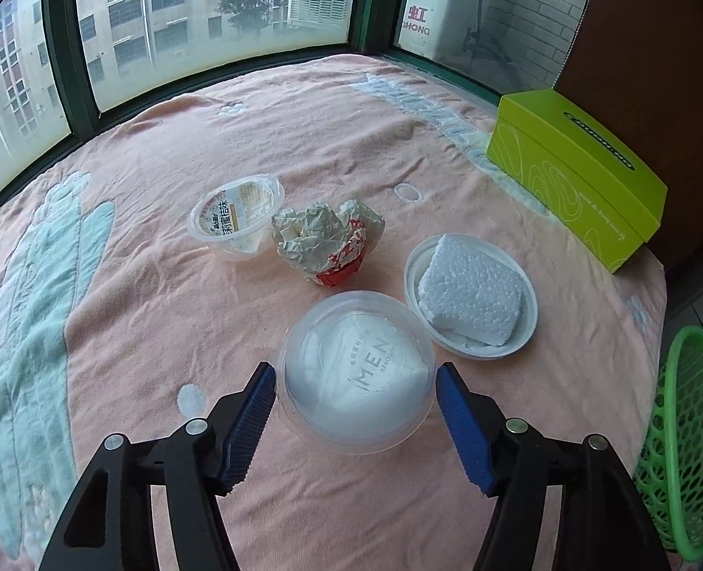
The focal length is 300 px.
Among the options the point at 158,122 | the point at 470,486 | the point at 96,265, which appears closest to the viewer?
the point at 470,486

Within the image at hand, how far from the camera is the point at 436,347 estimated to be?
0.583 feet

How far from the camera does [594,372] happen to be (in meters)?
0.172

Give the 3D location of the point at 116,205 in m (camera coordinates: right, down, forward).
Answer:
(-0.232, -0.080, 0.225)

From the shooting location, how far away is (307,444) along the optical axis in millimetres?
142

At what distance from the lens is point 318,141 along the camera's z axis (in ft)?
0.966

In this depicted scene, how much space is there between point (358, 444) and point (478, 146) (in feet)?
1.191

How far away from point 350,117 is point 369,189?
148 mm

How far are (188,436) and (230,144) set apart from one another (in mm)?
303

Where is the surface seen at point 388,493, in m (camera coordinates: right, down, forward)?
(0.019, 0.108, 0.129)

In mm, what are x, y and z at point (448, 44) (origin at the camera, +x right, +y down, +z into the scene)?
(290, -733, 665)

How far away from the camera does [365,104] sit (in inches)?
14.23

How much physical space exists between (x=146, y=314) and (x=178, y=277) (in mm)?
35

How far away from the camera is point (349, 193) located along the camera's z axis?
247 millimetres

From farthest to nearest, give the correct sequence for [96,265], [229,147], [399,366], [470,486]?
[229,147] → [96,265] → [470,486] → [399,366]

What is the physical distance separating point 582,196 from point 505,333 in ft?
0.650

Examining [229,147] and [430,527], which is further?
[229,147]

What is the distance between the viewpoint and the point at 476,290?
0.164 metres

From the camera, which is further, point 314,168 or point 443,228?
point 314,168

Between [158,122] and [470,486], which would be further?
[158,122]

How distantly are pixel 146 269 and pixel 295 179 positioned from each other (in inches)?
5.74

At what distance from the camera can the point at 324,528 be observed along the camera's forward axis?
0.381ft

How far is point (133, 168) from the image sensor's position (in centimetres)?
25.8
